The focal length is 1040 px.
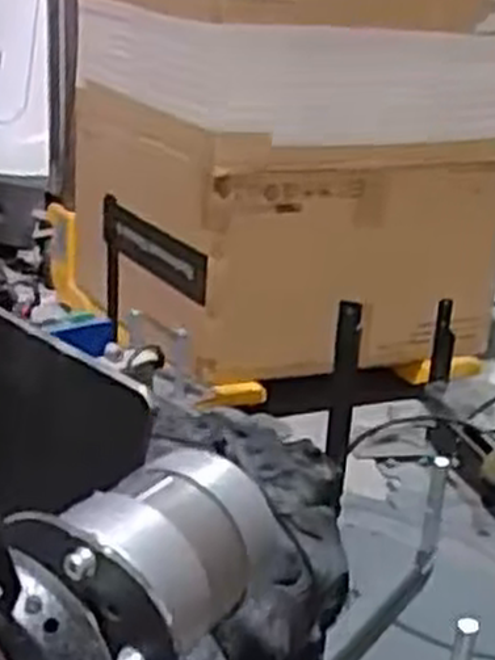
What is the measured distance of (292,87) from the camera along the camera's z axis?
1.567 metres

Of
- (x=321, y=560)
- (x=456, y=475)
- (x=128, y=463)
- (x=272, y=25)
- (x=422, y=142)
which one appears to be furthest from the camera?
(x=422, y=142)

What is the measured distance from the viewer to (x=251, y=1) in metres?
1.550

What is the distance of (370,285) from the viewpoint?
1.696 m

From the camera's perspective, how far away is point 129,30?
1854 mm

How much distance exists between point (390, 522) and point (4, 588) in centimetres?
89.8

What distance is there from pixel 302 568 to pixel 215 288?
119.7 centimetres

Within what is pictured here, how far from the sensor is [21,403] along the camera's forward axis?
369 millimetres

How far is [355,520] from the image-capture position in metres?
1.109

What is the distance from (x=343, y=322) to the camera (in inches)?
43.96

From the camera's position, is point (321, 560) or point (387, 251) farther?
point (387, 251)

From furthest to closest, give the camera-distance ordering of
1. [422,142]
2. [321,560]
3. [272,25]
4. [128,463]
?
[422,142] → [272,25] → [321,560] → [128,463]

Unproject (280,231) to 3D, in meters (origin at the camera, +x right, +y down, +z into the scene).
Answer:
(0.048, -0.147, 1.621)

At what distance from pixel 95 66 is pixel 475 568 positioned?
1274 millimetres

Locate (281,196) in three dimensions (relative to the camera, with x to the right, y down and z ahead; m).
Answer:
(0.049, -0.198, 1.605)

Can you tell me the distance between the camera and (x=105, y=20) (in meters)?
1.925

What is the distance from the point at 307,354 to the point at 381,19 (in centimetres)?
51.5

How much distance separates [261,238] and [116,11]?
22.47 inches

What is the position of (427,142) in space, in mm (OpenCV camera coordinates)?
(288, -299, 1754)

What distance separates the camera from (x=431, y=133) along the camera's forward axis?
175.0 centimetres

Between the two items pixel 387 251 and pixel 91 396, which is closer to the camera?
pixel 91 396

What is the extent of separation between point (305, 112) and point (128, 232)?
1.307 feet

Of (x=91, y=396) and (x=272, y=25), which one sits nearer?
(x=91, y=396)
